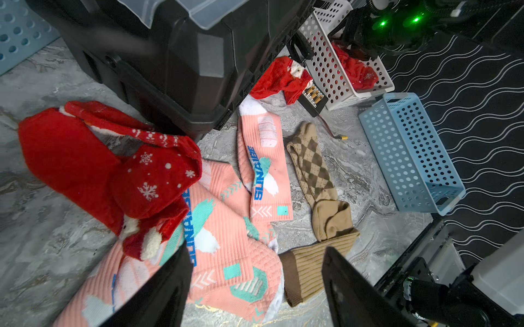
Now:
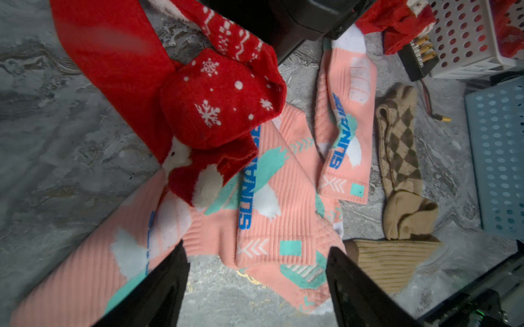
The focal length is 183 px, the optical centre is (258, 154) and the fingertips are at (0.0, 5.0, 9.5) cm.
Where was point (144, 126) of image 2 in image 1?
[101, 210]
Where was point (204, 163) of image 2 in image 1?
[147, 227]
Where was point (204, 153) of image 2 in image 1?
[148, 220]
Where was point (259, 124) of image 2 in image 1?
[187, 188]
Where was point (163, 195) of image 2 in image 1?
[122, 259]
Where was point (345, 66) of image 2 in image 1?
[254, 124]
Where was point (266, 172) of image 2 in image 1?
[200, 219]
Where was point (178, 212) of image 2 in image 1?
[136, 270]
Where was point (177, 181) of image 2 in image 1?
[129, 246]
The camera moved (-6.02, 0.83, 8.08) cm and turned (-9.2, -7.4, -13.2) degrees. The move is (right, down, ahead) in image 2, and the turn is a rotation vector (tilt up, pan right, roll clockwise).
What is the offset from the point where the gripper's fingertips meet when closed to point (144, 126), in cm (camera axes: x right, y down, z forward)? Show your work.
Same point in image 1: (101, 210)
Lens distortion: small, but non-square pixels can throw off triangulation
Depth by eye ≈ 15.4 cm
Right of the camera = (x - centre x) * depth / focal length = (144 - 258) * 15.4 / 183 = -9.6 cm
Down from the camera = (y - centre y) * depth / focal length = (126 - 154) * 15.4 / 183 = -2.4 cm
Offset = (right, down, depth) - fingertips = (-9.6, -2.4, 15.4) - (0.0, 5.0, 9.5) = (-9.6, -7.4, 5.9) cm
Would the fingertips close on that exact spot? no
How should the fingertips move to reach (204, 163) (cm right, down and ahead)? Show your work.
Same point in image 1: (147, 227)
Lens distortion: small
Corrected for the turn = (147, 227) rotated by (9.2, 7.4, 13.2) degrees = (172, 170)
Parallax in x = 172 - 204 = -32 px
Pixels from centre = 172 - 258 = -86 px
Depth = (focal length * move right - pixels from centre * move ahead) / parallax = (183 * (-6.02) - (-86) * 8.08) / (-32) = (-1101.66 - (-694.88)) / (-32) = -406.78 / (-32) = 12.7 cm
Right of the camera = (x - centre x) * depth / focal length = (204 - 258) * 12.7 / 183 = -3.7 cm
Down from the camera = (y - centre y) * depth / focal length = (163 - 154) * 12.7 / 183 = 0.6 cm
Offset = (right, down, depth) - fingertips = (-3.7, 0.6, 12.7) - (0.0, 5.0, 9.5) = (-3.7, -4.4, 3.2) cm
Would the fingertips close on that exact spot? no
